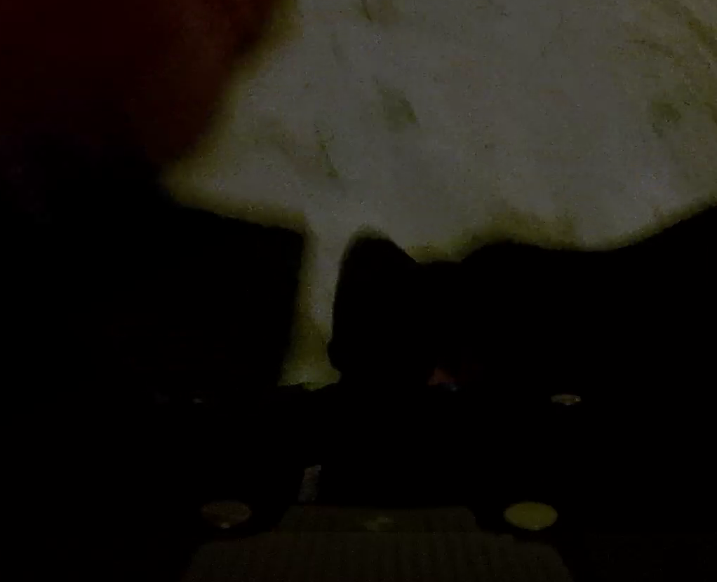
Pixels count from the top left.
From this vantage point, how far off is the spot at pixel (534, 122), in mm? -> 239
From this vantage point, how far off is the spot at pixel (716, 118), in mm? -> 261
From this vantage point, how far off is the spot at pixel (309, 83), in mm? -> 238
From this vantage point, how far off is the spot at pixel (673, 72), in mm? -> 272
From this vantage point, how far off is the spot at pixel (216, 183), in mm? -> 210
From this vantage point, how far off is the spot at pixel (681, 83), in mm? -> 269
